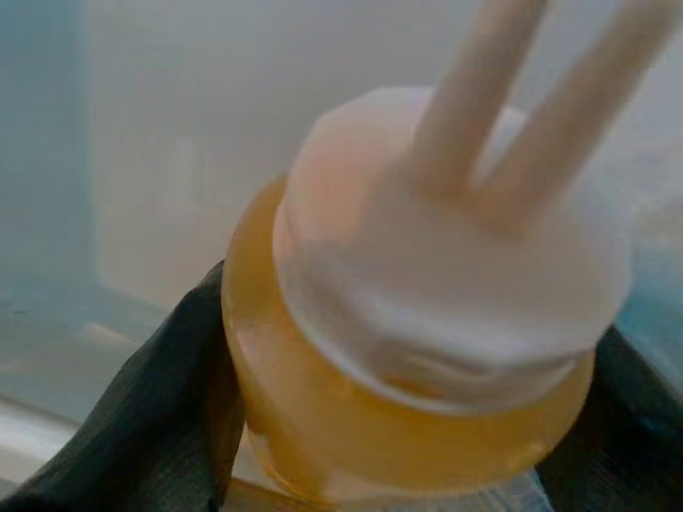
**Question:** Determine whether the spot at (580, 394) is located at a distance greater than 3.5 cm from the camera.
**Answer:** Yes.

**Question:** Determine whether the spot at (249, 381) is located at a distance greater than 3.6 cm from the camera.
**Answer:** Yes.

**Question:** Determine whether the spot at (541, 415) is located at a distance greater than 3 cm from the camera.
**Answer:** Yes.

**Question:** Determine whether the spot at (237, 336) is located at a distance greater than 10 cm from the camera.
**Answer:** No.

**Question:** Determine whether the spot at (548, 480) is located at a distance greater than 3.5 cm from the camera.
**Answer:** Yes.

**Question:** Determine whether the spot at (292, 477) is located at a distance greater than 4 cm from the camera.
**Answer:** Yes.

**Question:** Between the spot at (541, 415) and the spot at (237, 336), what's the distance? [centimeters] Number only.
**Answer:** 4.5

